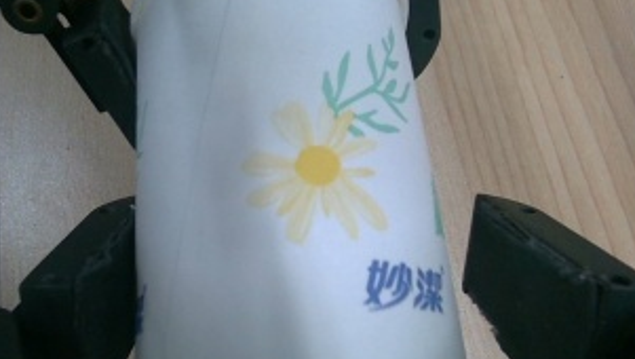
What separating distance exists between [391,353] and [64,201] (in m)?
0.12

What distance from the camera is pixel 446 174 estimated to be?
16.5cm

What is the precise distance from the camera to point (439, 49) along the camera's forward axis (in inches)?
7.09

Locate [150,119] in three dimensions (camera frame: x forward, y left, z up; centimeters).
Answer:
(8.0, 3.0, 1.1)

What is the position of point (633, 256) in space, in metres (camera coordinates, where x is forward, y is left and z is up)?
(0.168, -0.108, -0.027)

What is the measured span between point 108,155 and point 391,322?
11.6cm

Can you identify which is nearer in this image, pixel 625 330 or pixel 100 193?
pixel 625 330

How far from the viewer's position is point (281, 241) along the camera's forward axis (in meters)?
0.07

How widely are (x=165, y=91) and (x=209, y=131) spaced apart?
0.01 metres

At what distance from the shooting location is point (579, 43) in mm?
191

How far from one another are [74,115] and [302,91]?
0.385 ft

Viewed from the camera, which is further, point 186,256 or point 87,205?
point 87,205

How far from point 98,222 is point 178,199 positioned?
1.6 centimetres

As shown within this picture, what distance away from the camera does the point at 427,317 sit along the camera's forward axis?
0.06 m

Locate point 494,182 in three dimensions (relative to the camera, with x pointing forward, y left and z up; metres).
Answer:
(0.167, -0.061, -0.001)

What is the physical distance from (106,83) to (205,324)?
2.22 inches

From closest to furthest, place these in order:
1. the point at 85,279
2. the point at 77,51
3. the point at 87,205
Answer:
1. the point at 85,279
2. the point at 77,51
3. the point at 87,205

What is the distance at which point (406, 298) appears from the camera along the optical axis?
2.64 inches

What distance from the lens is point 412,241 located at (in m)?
0.06

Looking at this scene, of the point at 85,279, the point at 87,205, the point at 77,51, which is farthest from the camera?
the point at 87,205

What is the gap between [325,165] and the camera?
69 mm

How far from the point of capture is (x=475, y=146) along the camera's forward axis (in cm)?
17.0
